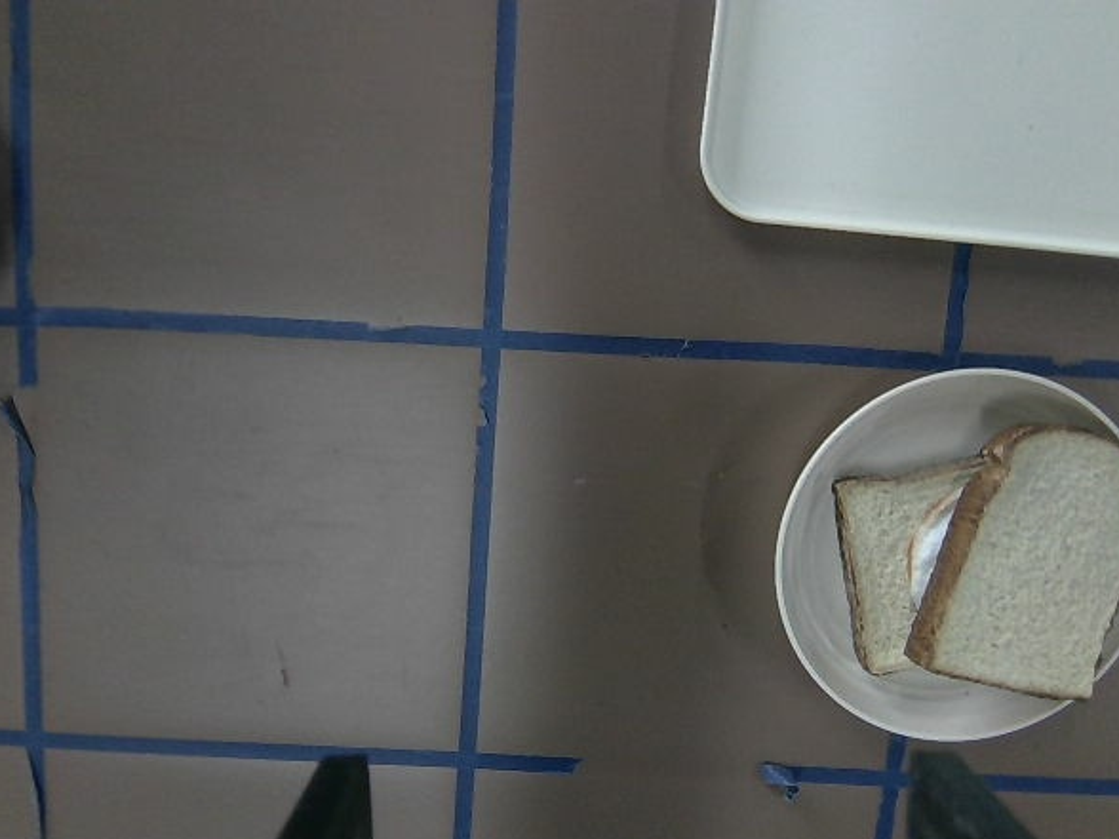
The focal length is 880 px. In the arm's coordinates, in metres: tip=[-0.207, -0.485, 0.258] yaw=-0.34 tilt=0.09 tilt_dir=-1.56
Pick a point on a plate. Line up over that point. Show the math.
Plate: pixel (815, 573)
Spot straight below the gripper: (571, 453)
Gap right in the picture: about 0.129 m
Gap up in the picture: about -0.068 m
Picture right, in the arm's axes = (cos(yaw), sin(yaw)) = (cos(-0.34), sin(-0.34)) = (0.943, -0.333)
Picture up, in the arm's axes = (-sin(yaw), cos(yaw)) = (0.333, 0.943)
Move = gap right * picture right + gap up * picture up = 0.129 * (0.943, -0.333) + (-0.068) * (0.333, 0.943) = (0.099, -0.107) m
Goal = tip + move = (-0.207, -0.485) + (0.099, -0.107) = (-0.108, -0.592) m
Length of the move = sqrt(0.099^2 + (-0.107)^2) = 0.146 m
Lined up before the move (within 0.02 m)? 0.146 >= 0.02, so no
